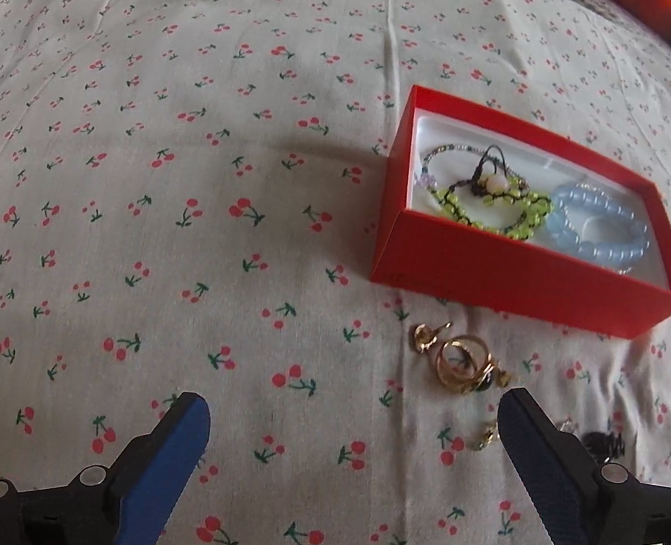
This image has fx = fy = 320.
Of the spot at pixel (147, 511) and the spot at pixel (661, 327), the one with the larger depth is the spot at pixel (661, 327).
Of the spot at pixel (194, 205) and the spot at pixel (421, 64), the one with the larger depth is the spot at pixel (421, 64).
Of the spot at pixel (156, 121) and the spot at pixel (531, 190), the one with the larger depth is the spot at pixel (156, 121).
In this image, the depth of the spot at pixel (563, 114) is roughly 265 mm.
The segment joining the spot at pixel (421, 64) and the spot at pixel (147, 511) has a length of 317 mm.
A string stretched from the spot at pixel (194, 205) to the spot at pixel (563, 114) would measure 298 mm.
